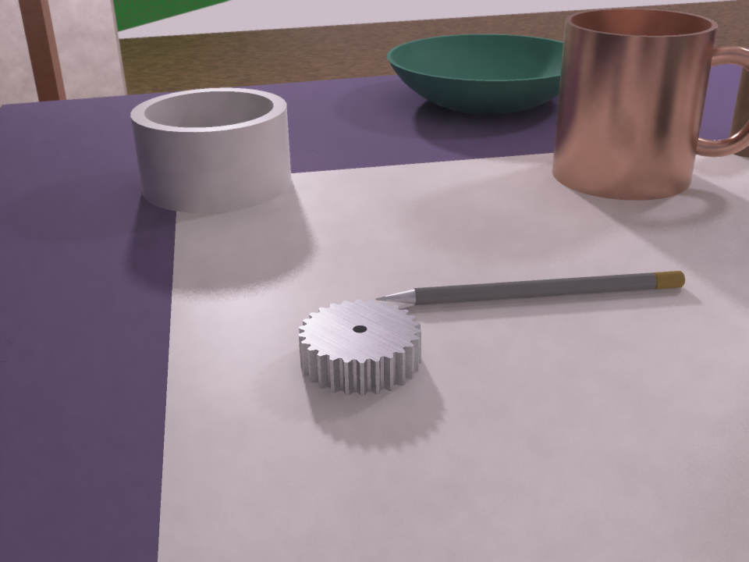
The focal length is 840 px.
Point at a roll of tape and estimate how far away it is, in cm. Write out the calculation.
Location: (212, 154)
Opposite edges: (136, 156), (289, 144)
Apparent size = sqrt((289 - 136)**2 + (156 - 144)**2) = 153 px
Real size ~ 8.8 cm
Distance from the camera = focal length * real size / apparent size = 840 * 8.8 / 153 = 48.3 cm
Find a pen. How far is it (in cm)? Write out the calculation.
Location: (538, 288)
Opposite edges: (375, 299), (684, 278)
Apparent size = sqrt((684 - 375)**2 + (299 - 278)**2) = 310 px
Real size ~ 14.4 cm
Distance from the camera = focal length * real size / apparent size = 840 * 14.4 / 310 = 39.0 cm
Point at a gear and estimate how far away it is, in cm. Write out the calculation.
Location: (360, 346)
Opposite edges: (299, 347), (420, 347)
Apparent size = 420 - 299 = 121 px
Real size ~ 4.7 cm
Distance from the camera = focal length * real size / apparent size = 840 * 4.7 / 121 = 32.6 cm
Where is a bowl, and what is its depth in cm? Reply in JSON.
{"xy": [480, 65], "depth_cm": 72.4}
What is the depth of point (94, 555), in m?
0.254
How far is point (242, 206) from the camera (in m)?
0.488
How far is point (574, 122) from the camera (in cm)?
49.2
